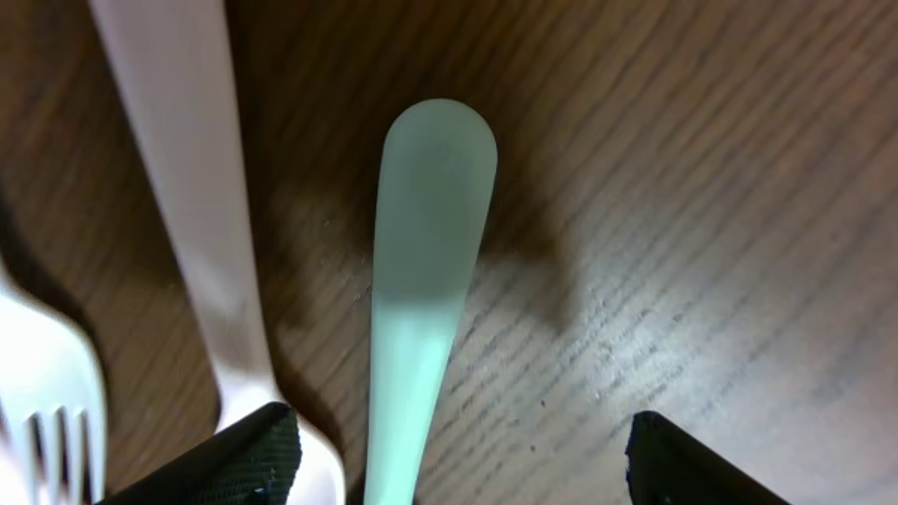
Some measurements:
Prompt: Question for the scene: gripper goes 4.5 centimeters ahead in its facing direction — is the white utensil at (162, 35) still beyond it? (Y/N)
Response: N.

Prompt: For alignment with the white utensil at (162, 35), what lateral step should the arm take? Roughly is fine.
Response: Left 5 centimeters.

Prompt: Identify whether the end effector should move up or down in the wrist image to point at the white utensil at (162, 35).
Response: Up.

